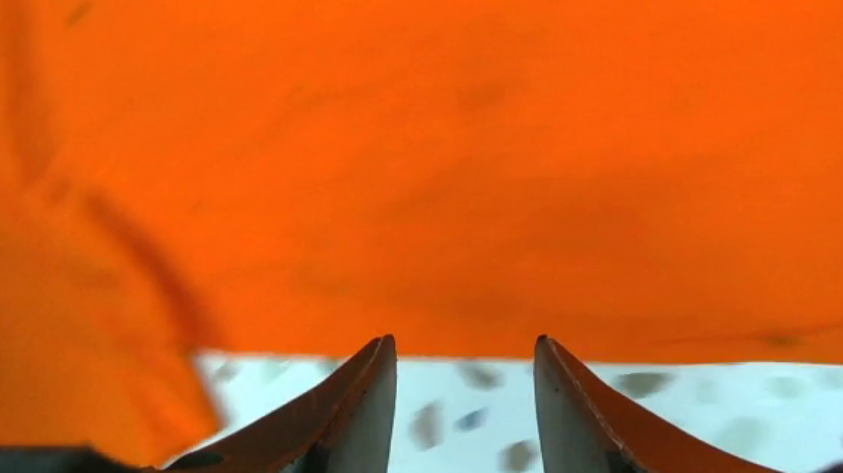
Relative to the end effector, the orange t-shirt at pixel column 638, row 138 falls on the right.
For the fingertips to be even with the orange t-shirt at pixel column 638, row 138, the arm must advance 85 millimetres.
